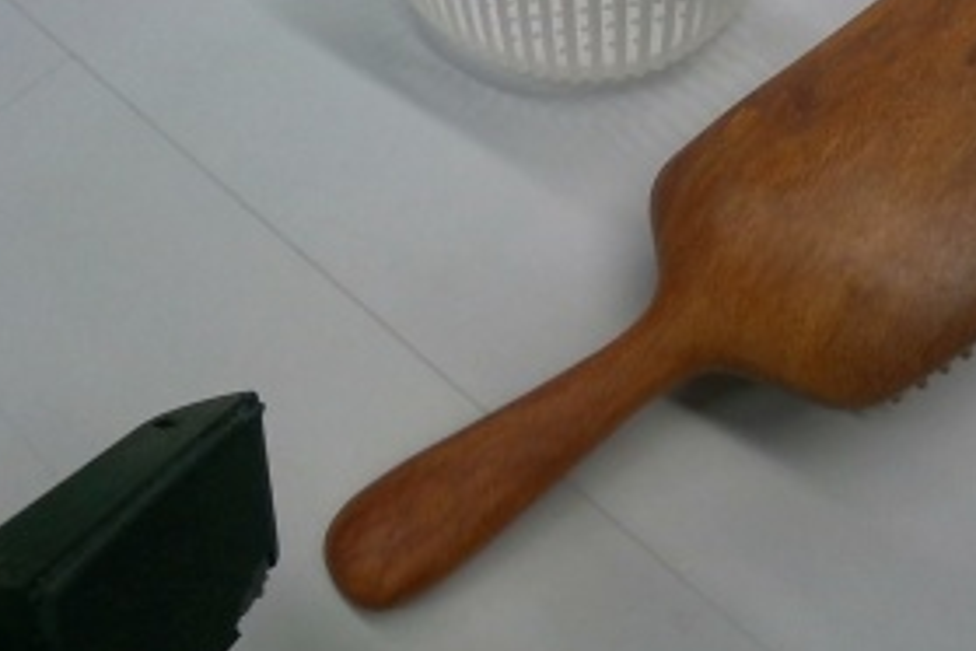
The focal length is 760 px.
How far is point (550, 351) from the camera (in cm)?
21.1
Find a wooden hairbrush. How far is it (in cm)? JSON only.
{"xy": [809, 292], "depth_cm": 16.7}
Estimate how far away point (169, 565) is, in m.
0.071
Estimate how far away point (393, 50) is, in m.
0.257
